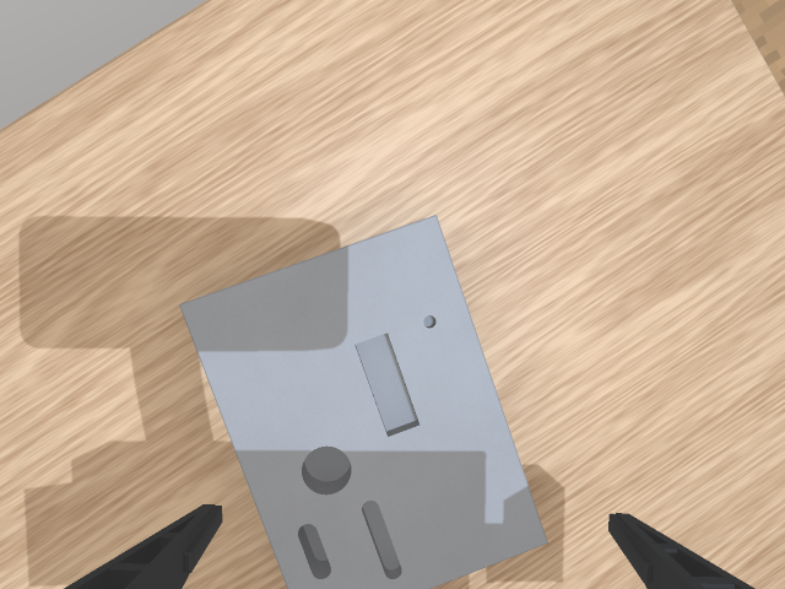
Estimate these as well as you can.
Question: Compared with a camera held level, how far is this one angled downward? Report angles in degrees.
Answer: 84 deg

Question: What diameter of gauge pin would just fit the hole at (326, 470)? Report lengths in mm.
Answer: 17 millimeters

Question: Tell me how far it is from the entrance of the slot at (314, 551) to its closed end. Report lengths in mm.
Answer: 12 millimeters

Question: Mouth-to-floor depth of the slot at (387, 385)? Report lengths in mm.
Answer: 7 millimeters

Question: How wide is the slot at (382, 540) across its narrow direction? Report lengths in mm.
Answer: 6 millimeters

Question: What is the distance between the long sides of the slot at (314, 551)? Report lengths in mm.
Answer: 7 millimeters

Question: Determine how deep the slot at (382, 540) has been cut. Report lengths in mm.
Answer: 6 millimeters

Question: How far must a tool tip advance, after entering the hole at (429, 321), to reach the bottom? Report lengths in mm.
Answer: 5 millimeters

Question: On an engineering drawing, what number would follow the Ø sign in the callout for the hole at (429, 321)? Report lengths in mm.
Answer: 4 millimeters

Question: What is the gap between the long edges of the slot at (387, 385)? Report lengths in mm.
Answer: 12 millimeters

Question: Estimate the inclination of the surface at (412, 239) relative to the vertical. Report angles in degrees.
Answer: 90 deg

